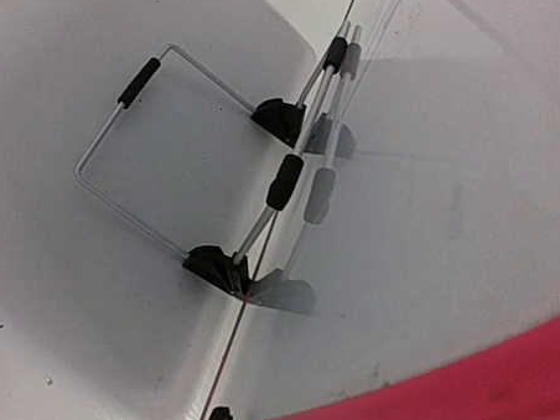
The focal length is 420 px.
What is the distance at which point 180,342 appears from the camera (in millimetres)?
264

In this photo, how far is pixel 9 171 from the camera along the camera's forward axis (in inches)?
9.43

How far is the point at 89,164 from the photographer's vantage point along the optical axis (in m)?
0.28

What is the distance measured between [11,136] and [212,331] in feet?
0.64

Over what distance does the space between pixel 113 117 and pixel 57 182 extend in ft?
0.23

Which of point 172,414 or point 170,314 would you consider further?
point 170,314

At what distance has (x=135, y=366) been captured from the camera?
0.24 m

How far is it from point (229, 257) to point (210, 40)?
219 millimetres

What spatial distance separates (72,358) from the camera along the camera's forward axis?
0.727ft

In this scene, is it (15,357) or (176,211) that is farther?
(176,211)

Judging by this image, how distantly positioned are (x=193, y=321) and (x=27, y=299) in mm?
111

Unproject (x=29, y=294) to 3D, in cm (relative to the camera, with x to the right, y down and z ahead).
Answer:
(-15.1, 5.2, 22.1)

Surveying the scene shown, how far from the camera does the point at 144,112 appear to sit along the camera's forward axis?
315mm

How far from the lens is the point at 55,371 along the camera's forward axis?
213 millimetres

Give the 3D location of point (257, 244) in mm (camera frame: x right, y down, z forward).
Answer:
(-17, 26, 317)

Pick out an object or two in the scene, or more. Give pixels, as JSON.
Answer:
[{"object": "wire stand", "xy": [162, 149]}]

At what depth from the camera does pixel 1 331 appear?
0.20m
